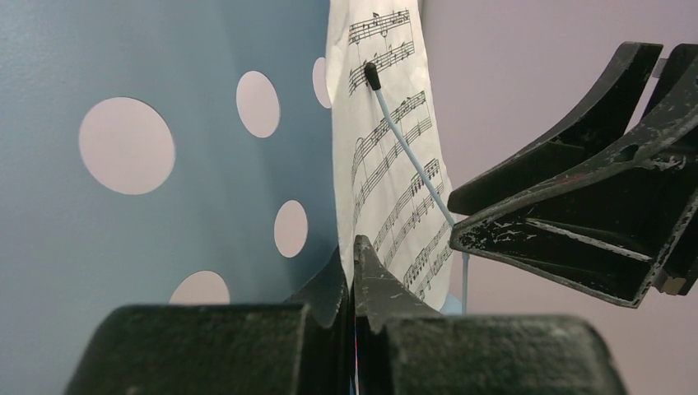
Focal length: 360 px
(1) How far back from the lens is the rack @ <190, 190> in mm? Answer in JSON.
Solution: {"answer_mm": 86}
(2) Relative to the camera, is point <532, 36> farther off than point <115, 234>? Answer in JSON.
Solution: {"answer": true}
(3) Distance of the rack @ <190, 190> relative to point <115, 234> in mm? Answer in JSON.
Solution: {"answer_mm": 20}
(4) Between point <626, 180> and point <506, 29>, which is at greater depth? Answer in JSON.
Solution: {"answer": "point <506, 29>"}
(5) From the camera, how far is point <541, 118> in mm? Answer in JSON.
Solution: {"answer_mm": 625}
(6) I'd like to know the distance between point <626, 180> and point <506, 29>. (Unit: mm) Answer in JSON.
Solution: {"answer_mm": 593}
(7) Depth check: which is nearer the camera, point <294, 374> or point <577, 162>? Answer in JSON.
Solution: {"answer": "point <294, 374>"}
